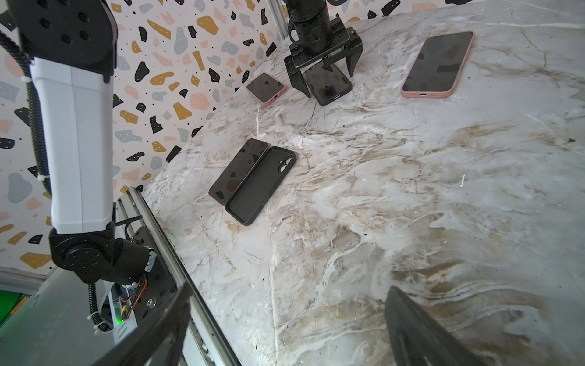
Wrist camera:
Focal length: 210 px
If the pink-cased phone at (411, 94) slid straight toward the gripper, which way would it move across this image, right or left?

Left

After mirroring the image left-to-right, on which side of the gripper, left or right, would the pink-cased phone sit?

Left

